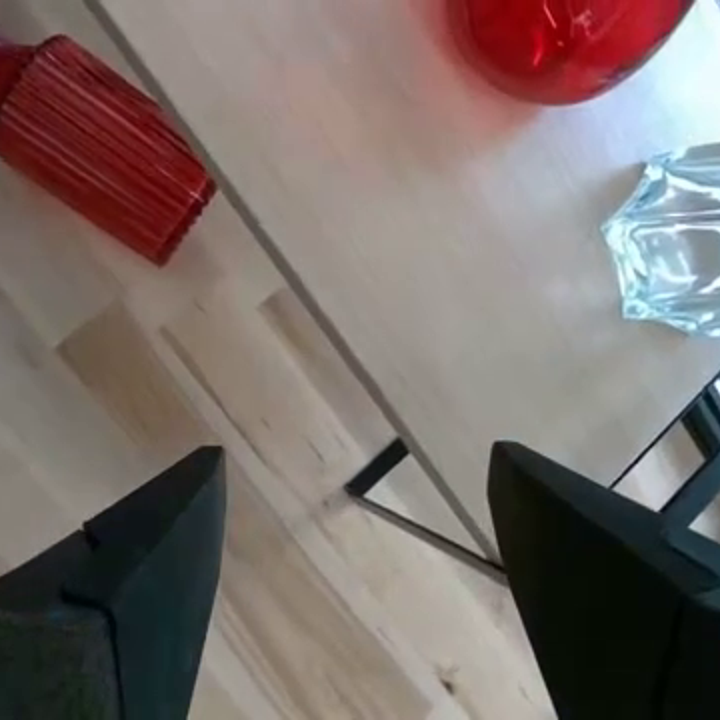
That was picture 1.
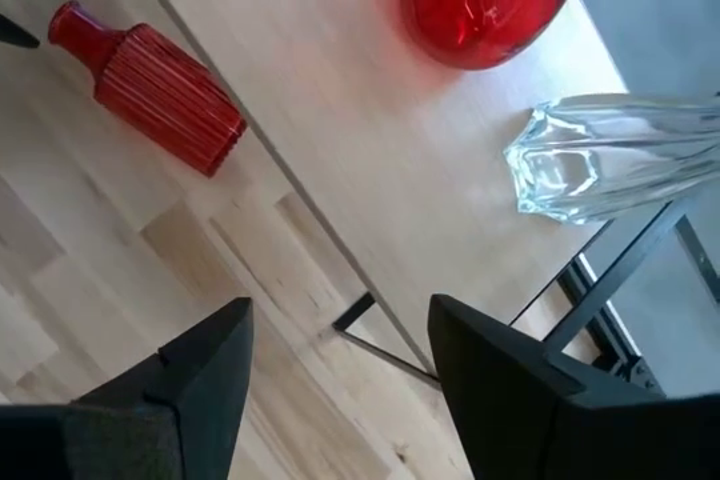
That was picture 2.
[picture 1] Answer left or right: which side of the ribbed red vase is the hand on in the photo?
right
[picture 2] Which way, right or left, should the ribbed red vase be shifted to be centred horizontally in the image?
right
